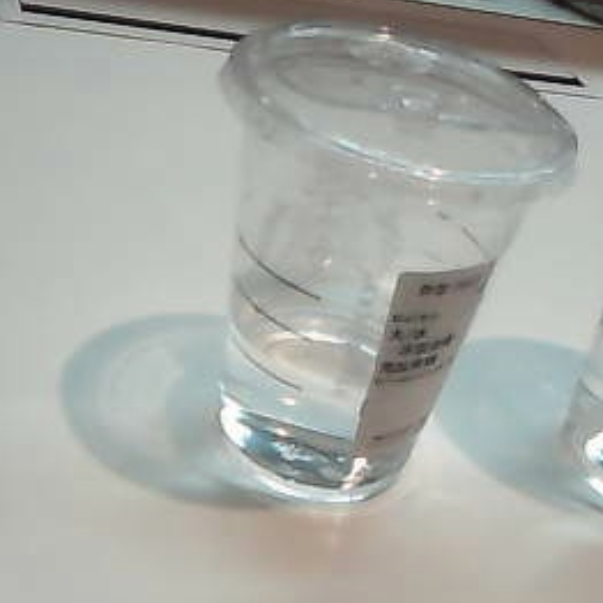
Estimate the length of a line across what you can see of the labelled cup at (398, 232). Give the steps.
Real size ≈ 13.3 cm
Edges: (398, 35), (398, 475)
Size in pixels = 475 - 35 = 440 px
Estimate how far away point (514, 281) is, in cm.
47.7
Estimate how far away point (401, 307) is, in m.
0.276
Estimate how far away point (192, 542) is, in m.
0.300
